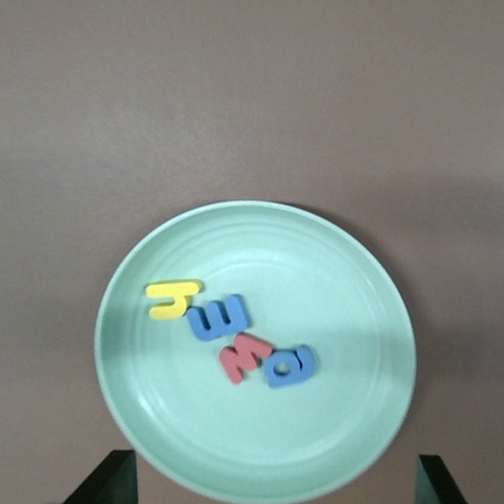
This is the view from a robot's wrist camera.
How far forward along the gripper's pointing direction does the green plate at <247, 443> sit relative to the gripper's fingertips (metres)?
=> approx. 0.161 metres
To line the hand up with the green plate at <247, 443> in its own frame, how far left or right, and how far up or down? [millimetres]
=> 31 millimetres left; 52 millimetres down
